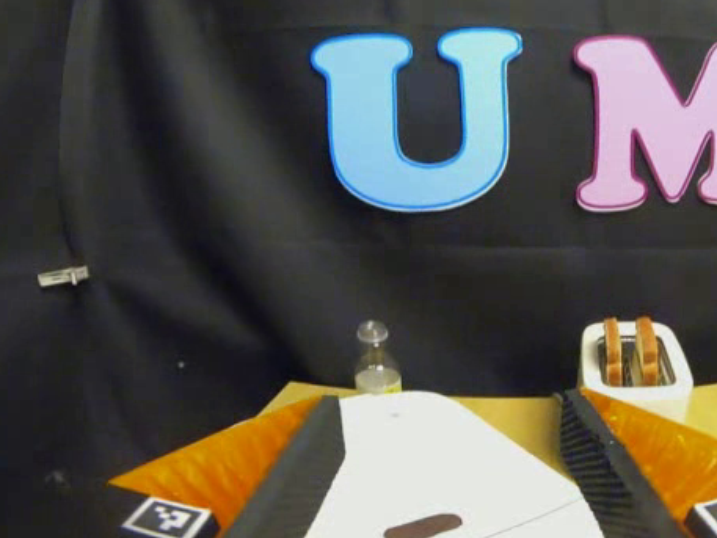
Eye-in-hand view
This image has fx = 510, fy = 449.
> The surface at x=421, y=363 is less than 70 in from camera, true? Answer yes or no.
Yes.
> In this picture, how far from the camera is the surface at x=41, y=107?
Around 74.5 cm.
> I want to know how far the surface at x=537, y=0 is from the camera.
Around 62.5 cm.
